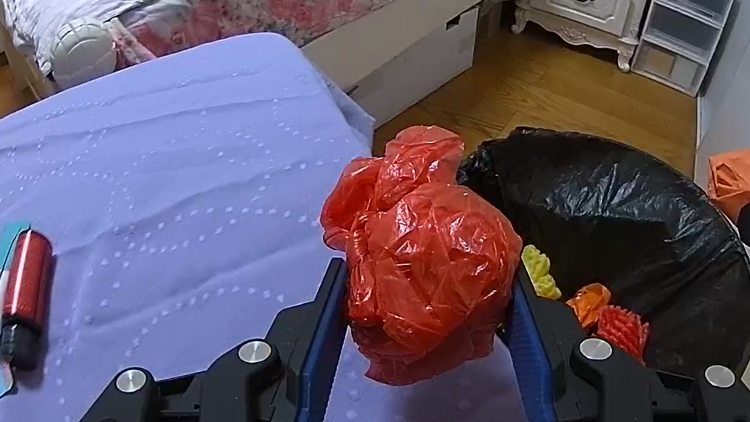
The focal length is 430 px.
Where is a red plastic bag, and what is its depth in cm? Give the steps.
Location: (431, 253)
Opposite edges: (349, 279), (506, 220)
Size in the image = sqrt((506 - 349)^2 + (279 - 220)^2) = 168 px
Physical size ≈ 4.2 cm
Depth = focal length * physical size / size in the image = 430 * 4.2 / 168 = 10.8 cm
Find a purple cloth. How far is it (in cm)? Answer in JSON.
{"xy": [178, 180], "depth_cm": 21.1}
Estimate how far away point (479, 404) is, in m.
0.137
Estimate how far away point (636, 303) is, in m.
0.345
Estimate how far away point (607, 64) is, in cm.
168.5
